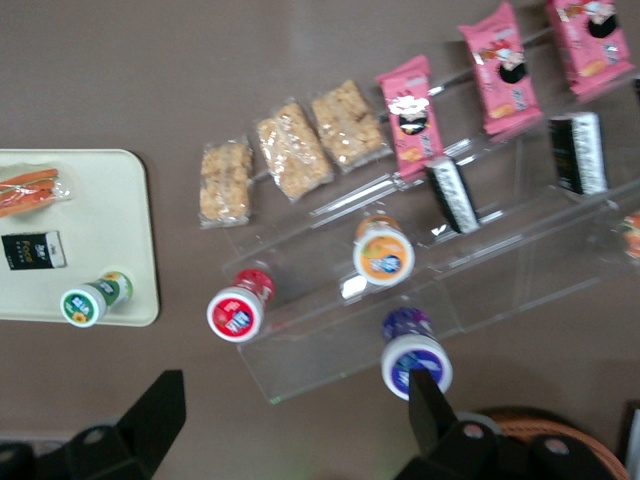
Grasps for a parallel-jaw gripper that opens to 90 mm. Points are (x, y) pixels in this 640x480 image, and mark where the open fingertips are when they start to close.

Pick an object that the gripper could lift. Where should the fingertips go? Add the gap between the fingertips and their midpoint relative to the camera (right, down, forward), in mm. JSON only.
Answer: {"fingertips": [[79, 276], [110, 321]], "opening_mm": 75, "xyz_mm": [-318, 82, 531]}

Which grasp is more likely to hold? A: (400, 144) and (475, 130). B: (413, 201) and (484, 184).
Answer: B

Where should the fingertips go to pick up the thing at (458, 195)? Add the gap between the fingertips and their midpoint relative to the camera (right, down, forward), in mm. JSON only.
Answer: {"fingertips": [[425, 203], [472, 182]], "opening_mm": 50, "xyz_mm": [127, -48, 393]}

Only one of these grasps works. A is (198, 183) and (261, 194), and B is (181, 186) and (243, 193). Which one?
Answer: A

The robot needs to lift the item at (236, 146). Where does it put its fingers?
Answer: [[198, 183], [259, 181]]

